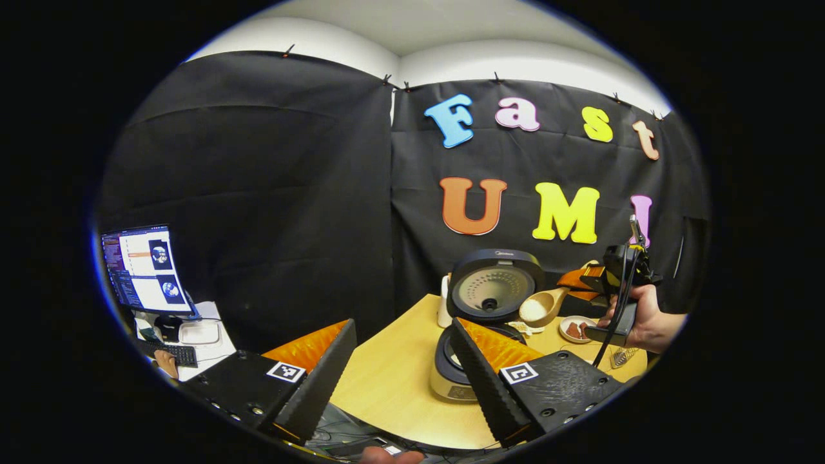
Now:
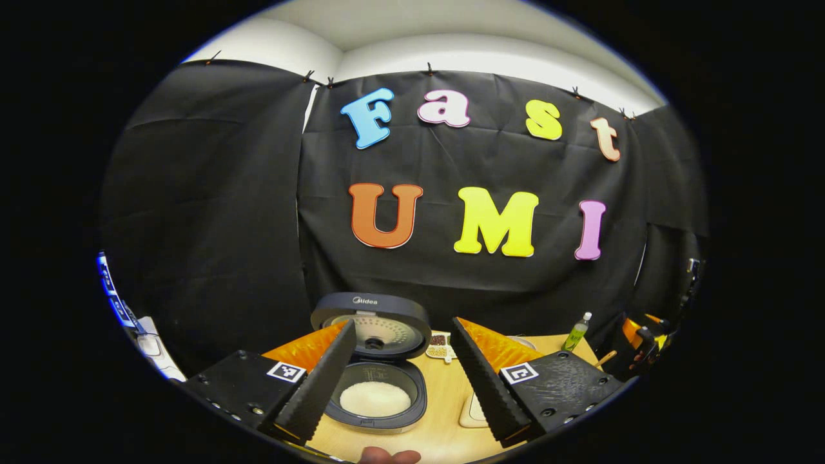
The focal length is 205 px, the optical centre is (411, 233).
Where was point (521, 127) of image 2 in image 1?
[580, 131]
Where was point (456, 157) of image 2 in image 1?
[531, 157]
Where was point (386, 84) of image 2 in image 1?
[462, 90]
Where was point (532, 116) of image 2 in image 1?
[588, 122]
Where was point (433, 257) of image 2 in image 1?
[514, 243]
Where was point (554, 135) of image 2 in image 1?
[607, 137]
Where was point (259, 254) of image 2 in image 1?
[354, 238]
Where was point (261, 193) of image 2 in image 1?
[358, 182]
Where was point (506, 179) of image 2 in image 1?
[574, 176]
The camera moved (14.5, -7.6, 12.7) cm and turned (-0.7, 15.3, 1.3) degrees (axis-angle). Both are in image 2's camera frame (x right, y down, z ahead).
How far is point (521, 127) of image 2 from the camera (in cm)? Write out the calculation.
Match in image 1: (580, 131)
Lens distortion: too large to triangulate
Depth ~ 65.5 cm
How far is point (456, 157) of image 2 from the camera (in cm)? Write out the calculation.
Match in image 1: (531, 157)
Lens distortion: too large to triangulate
Depth ~ 75.0 cm
